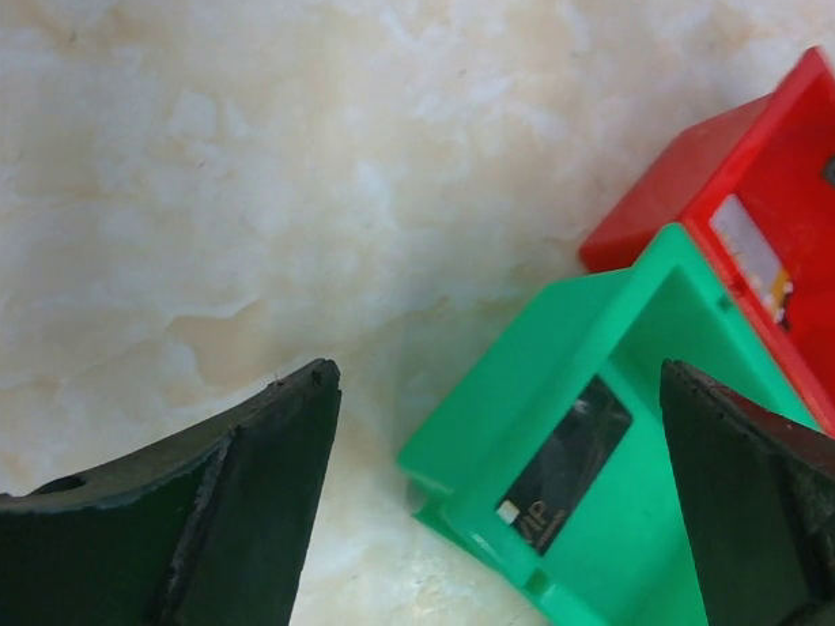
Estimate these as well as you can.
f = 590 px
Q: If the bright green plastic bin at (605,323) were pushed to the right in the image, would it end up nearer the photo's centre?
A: no
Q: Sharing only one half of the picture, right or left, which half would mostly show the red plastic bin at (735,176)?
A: right
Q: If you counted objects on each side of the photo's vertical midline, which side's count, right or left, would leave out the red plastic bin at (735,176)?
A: left
